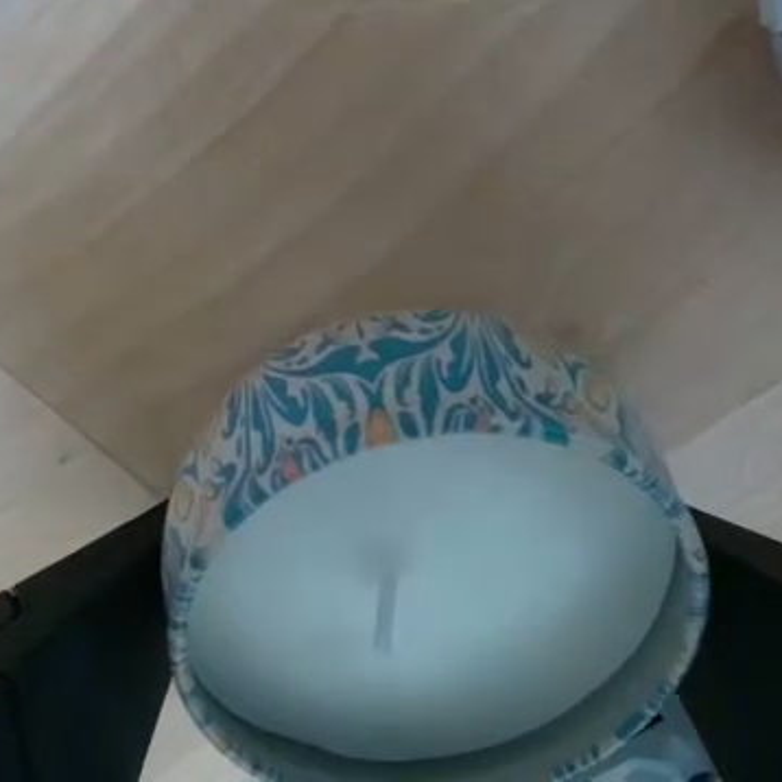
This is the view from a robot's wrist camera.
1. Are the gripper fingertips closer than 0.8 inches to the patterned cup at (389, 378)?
No.
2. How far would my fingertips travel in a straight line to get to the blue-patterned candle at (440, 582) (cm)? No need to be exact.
It's 3 centimetres.
